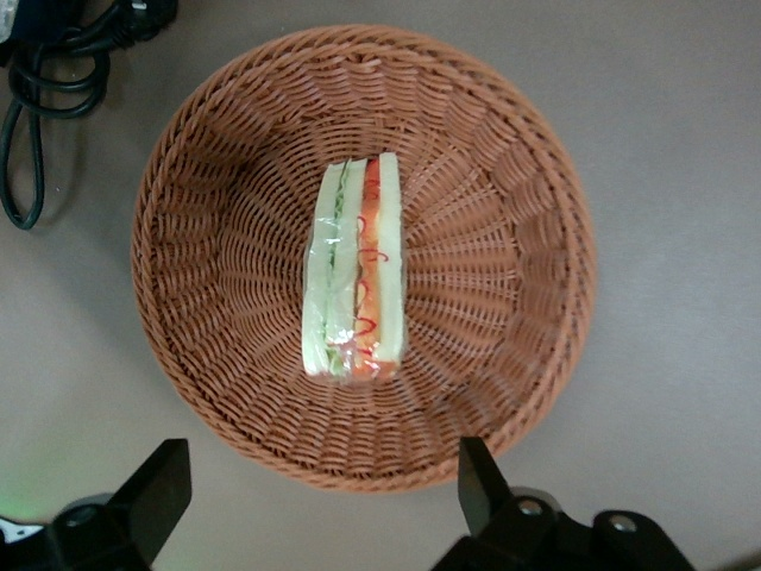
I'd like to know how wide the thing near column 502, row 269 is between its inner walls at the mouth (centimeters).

27.1

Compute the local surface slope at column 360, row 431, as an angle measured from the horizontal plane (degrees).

62

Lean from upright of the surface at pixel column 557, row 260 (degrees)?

31

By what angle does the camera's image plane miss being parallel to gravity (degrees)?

74

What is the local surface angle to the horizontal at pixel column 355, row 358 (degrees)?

17

